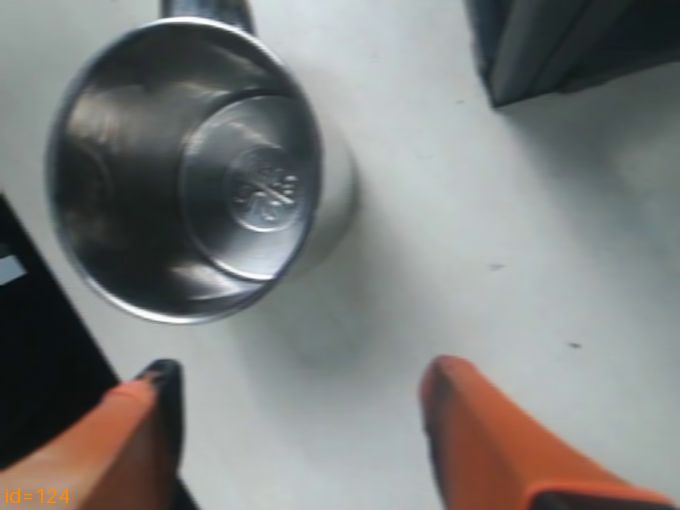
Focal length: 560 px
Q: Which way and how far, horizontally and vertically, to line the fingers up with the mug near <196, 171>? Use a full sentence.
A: For a straight-on approach to the mug near <196, 171>, shift the end effector 4.2cm left and 2.6cm up.
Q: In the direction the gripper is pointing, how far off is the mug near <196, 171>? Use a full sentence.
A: Moving straight along its axis, the tool tip reaches the level of the mug near <196, 171> after 11.0cm.
